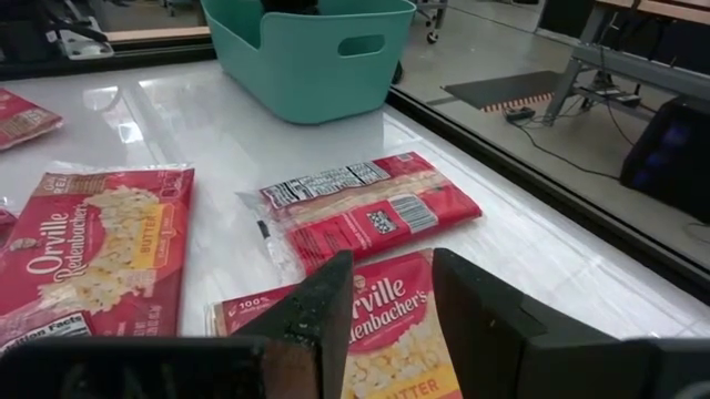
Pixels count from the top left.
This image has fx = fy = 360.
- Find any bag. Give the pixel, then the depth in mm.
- (388,323), 200mm
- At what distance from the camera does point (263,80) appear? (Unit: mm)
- Estimated at 384mm.
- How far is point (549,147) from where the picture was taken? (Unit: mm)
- Its depth is about 2307mm.
